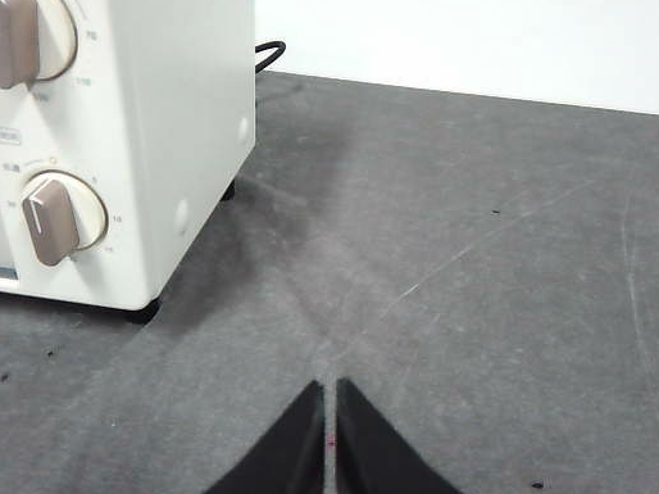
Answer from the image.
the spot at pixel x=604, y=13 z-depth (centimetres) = 60.1
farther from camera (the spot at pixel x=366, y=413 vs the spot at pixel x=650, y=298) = spot at pixel x=650, y=298
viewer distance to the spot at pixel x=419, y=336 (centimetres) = 31.2
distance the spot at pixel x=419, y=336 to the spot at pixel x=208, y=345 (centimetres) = 11.2
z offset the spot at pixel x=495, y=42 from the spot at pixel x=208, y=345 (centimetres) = 34.2
